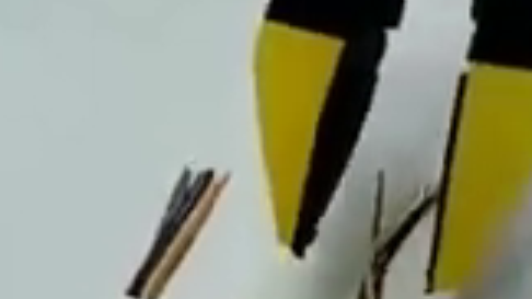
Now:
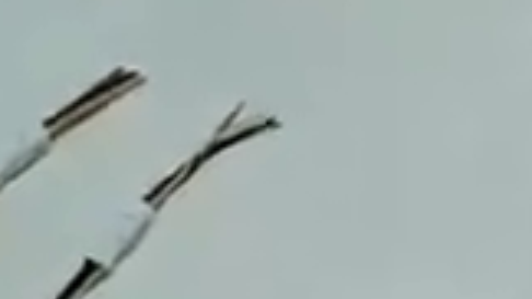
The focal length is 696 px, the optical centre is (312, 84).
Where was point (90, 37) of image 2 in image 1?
[115, 137]
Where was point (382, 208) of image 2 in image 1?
out of view
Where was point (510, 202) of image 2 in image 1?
out of view
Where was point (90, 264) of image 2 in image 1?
out of view
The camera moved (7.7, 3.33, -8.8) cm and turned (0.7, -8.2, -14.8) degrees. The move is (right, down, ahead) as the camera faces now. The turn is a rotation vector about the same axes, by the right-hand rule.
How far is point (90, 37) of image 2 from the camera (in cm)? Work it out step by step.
Same point in image 1: (115, 137)
Lens distortion: too large to triangulate
Estimated depth ≈ 35.8 cm
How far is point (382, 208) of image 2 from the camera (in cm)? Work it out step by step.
Same point in image 1: out of view, so can't triangulate
Estimated depth ≈ 26.1 cm
